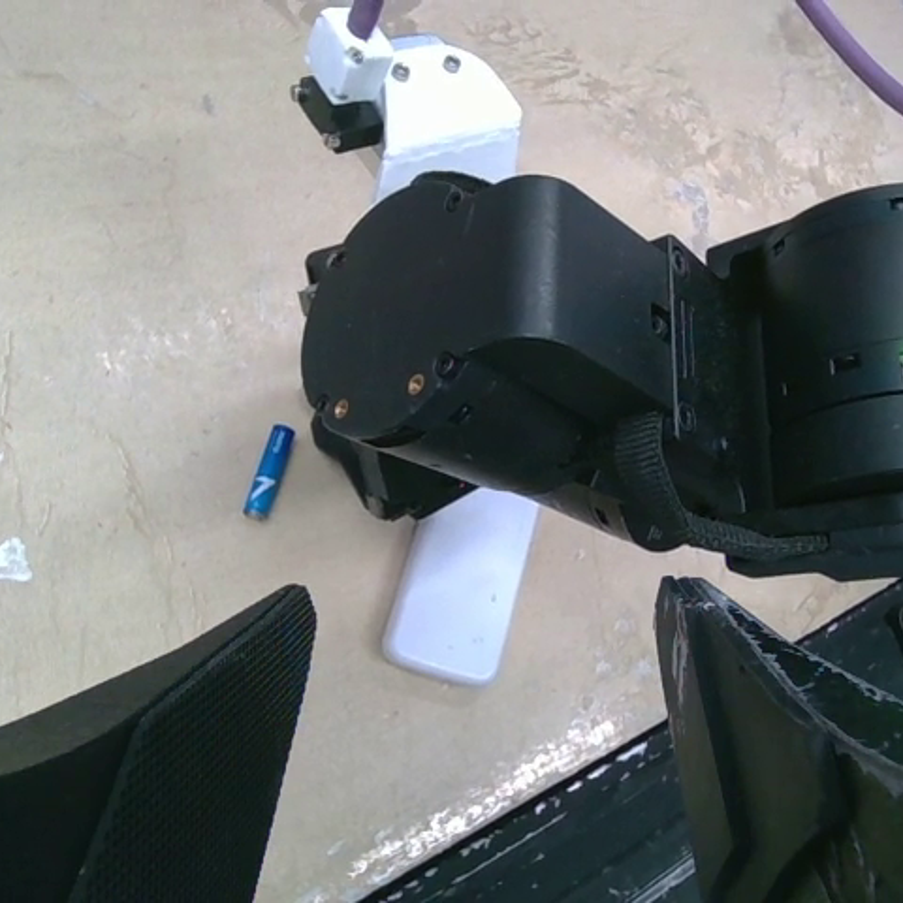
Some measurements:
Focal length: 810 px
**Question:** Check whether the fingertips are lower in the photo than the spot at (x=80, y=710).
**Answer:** No.

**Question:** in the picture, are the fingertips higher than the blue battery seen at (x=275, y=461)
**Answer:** No.

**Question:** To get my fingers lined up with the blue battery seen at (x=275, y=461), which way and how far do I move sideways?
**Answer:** Looks like 10.7 cm left.

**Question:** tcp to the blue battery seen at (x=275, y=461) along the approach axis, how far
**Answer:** About 15.5 cm.

